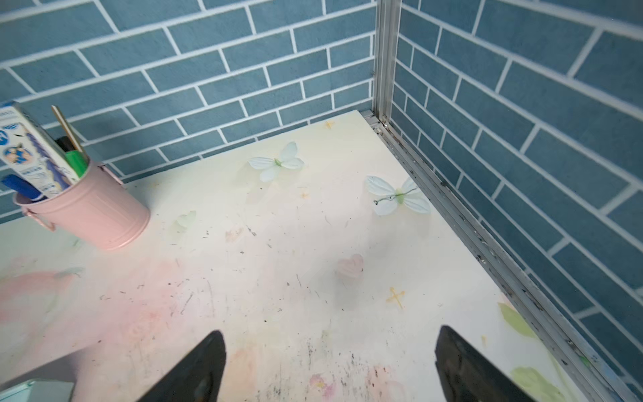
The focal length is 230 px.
### How far is the pink cup at pixel (92, 215) from where the picture was taken, in centimeters? No need to be exact. Just the number.
33

### The spot at (448, 322) is how far from the camera, in centimeters? No need to be exact. Just the number.
26

### I need to know which is nearer the camera, the spot at (197, 126) or the spot at (122, 201).
spot at (122, 201)

### what is distance of the spot at (161, 252) to the camera
Measure in centimeters. No need to be exact. Just the number.
37

### Estimate the true distance between the spot at (448, 322) and the pink cup at pixel (92, 215). Measure in centimeters. No need to be exact. Just the number.
50

